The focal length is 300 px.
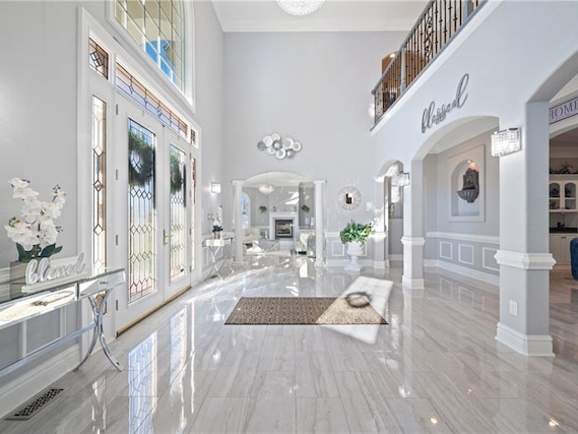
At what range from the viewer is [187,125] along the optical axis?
528 cm

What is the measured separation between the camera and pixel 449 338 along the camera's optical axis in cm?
300

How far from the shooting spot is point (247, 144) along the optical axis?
774 centimetres

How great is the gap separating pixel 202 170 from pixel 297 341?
4034mm

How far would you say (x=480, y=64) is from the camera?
3.16m

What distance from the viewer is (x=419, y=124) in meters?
4.63

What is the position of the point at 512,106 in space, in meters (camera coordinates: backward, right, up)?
(-2.76, 2.05, 1.02)

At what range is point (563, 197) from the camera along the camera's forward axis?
22.8 feet

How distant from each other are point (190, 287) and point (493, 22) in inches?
210

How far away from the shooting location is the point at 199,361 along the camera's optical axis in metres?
2.54

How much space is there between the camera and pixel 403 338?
3.00m

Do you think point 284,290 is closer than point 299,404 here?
No

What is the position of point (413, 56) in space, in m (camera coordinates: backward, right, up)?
(-5.21, 2.16, 2.78)

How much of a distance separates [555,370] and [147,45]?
216 inches

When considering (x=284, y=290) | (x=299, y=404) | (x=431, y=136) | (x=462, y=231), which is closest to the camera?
(x=299, y=404)

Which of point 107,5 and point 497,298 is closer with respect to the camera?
point 107,5

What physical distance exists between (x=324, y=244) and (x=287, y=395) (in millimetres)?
5852

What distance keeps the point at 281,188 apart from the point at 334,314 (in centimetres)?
1084

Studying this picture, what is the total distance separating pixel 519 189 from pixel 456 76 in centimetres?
169

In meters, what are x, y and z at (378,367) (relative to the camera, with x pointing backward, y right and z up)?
(-2.42, 0.72, -1.21)

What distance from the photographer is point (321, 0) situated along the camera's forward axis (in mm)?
5550

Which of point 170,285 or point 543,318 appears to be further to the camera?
point 170,285

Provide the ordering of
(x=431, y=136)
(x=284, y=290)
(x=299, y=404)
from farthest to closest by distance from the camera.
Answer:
(x=284, y=290) → (x=431, y=136) → (x=299, y=404)
